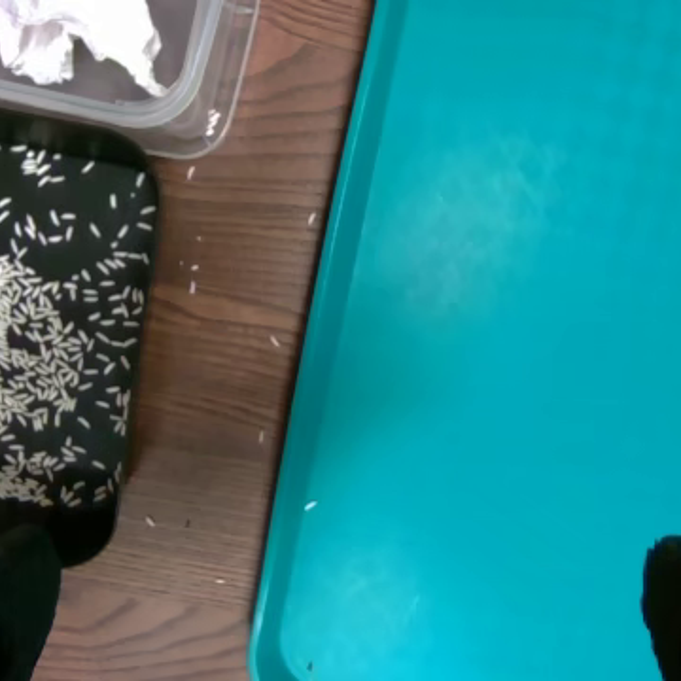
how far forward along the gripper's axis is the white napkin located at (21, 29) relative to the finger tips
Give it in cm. 20.0
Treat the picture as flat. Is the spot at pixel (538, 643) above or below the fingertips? below
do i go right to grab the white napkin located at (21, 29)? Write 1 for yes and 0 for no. 0
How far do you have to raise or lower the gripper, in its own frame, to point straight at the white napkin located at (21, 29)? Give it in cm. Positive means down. -7.8
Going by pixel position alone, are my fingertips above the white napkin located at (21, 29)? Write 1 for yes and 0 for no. 0
